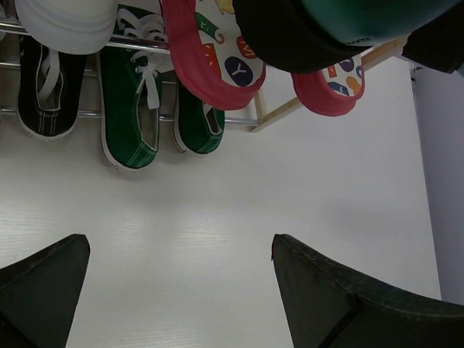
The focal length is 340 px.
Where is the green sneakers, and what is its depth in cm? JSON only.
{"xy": [130, 112], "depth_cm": 39.1}
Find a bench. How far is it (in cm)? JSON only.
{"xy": [173, 207], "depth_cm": 48.6}
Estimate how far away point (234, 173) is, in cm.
54.0
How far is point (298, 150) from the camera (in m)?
0.607
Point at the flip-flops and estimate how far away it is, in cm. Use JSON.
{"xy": [212, 64], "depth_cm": 27.0}
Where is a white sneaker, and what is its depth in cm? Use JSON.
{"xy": [69, 16], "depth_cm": 22.6}
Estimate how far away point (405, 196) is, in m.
0.721
